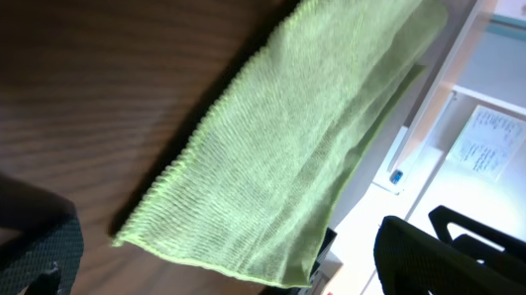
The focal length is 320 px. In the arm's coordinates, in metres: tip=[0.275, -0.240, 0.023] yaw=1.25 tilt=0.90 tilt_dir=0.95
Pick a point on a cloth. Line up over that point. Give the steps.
Cloth: at (230, 216)
Going straight down, the gripper lands at: (144, 171)
Gap right in the picture: about 0.045 m
Gap up in the picture: about -0.074 m
Picture right, in the arm's axes = (cos(yaw), sin(yaw)) = (cos(1.25), sin(1.25)) = (0.315, 0.949)
Picture up, in the arm's axes = (-sin(yaw), cos(yaw)) = (-0.949, 0.315)
Move = gap right * picture right + gap up * picture up = 0.045 * (0.315, 0.949) + (-0.074) * (-0.949, 0.315) = (0.084, 0.019) m
Goal = tip + move = (0.275, -0.240) + (0.084, 0.019) = (0.359, -0.221) m
Length of the move = sqrt(0.084^2 + 0.019^2) = 0.086 m
Already lined up (within 0.02 m)? 0.086 >= 0.02, so no
